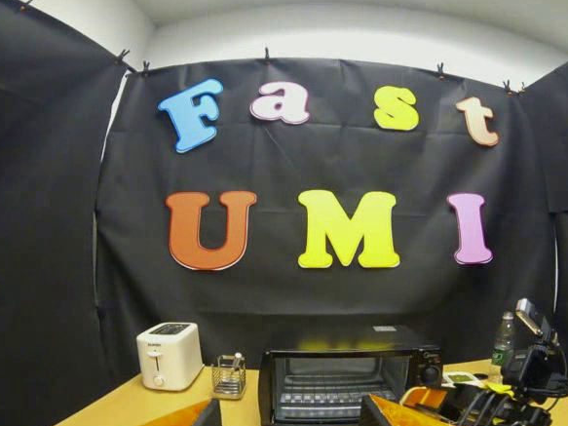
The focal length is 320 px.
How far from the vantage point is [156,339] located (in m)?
0.586

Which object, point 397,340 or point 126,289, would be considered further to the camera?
point 126,289

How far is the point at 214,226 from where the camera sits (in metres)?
0.964

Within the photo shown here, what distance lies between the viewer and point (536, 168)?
36.83 inches

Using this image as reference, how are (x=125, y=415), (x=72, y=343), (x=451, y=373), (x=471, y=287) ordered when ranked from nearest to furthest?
(x=125, y=415)
(x=451, y=373)
(x=72, y=343)
(x=471, y=287)

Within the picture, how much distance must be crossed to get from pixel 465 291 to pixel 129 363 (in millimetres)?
1171

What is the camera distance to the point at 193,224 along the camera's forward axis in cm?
96.9

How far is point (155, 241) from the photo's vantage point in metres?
0.953

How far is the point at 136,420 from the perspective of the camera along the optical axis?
1.340ft

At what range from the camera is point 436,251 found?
2.961ft

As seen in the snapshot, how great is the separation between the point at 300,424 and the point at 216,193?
0.793 metres

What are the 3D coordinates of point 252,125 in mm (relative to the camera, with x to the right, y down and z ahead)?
(-110, -357, 1066)

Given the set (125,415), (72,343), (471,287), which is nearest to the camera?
(125,415)

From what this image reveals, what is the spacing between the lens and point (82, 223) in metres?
0.858

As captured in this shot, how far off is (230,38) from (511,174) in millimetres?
1348

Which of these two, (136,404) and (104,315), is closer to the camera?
(136,404)

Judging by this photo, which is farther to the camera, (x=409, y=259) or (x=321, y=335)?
(x=409, y=259)

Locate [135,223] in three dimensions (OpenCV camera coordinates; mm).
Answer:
(-491, 22, 955)

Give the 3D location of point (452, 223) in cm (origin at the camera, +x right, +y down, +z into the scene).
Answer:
(55.6, 1.9, 92.7)

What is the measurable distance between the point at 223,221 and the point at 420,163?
699mm

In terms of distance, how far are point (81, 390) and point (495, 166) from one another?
1.710 metres

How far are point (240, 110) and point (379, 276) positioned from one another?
2.654 ft

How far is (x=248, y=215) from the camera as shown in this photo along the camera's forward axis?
970mm
